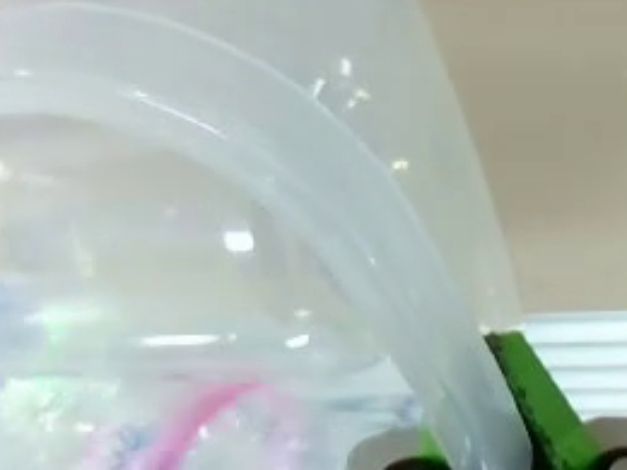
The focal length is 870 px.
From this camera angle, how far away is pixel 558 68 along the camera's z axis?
0.996ft

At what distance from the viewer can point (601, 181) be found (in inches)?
13.16

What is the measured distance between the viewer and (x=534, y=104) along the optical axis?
0.317 metres

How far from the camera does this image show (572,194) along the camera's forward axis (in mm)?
343

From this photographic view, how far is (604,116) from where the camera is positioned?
0.313 m

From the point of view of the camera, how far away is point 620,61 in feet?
0.961

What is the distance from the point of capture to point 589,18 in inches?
11.24
